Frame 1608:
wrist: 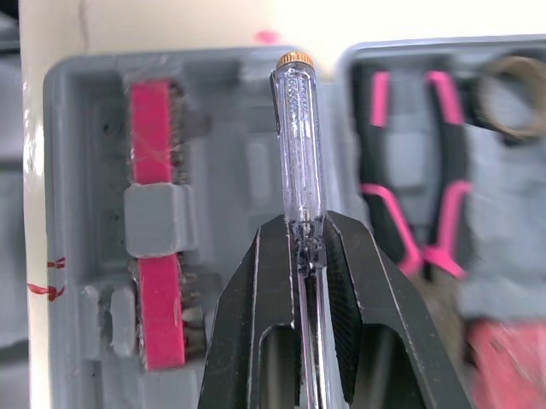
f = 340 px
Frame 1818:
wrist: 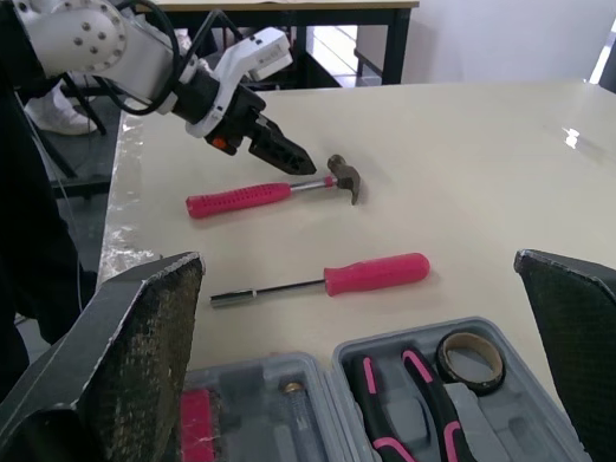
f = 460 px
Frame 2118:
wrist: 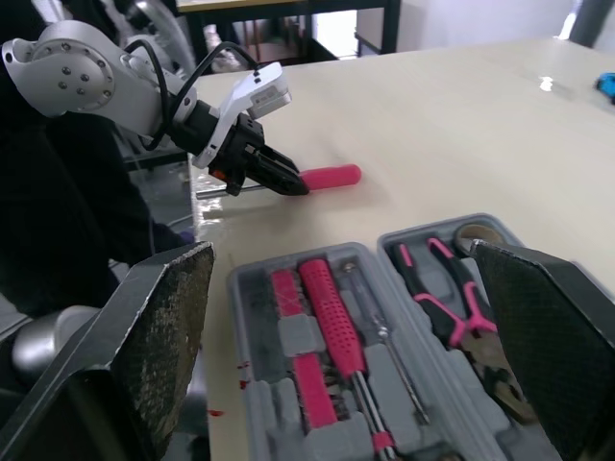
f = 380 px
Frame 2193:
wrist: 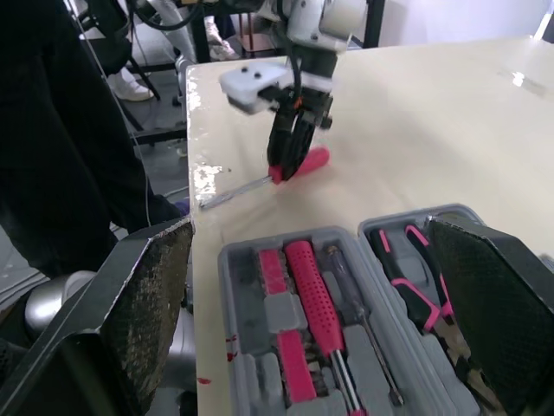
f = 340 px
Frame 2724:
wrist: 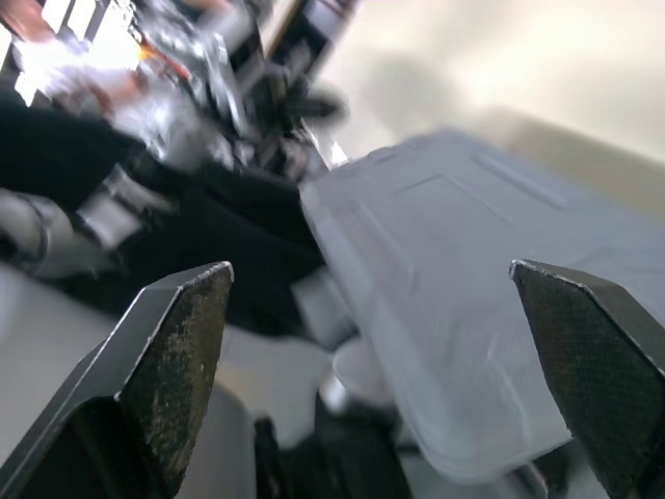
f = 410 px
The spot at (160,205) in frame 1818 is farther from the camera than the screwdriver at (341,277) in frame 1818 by 10 centimeters.
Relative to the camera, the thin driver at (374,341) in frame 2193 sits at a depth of 23 centimeters.
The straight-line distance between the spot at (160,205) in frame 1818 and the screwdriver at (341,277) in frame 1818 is 20 centimeters.
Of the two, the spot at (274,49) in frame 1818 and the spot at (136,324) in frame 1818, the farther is the spot at (274,49) in frame 1818.
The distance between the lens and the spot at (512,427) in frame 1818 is 26 centimeters.
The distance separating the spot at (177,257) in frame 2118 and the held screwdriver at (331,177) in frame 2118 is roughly 33 centimeters.
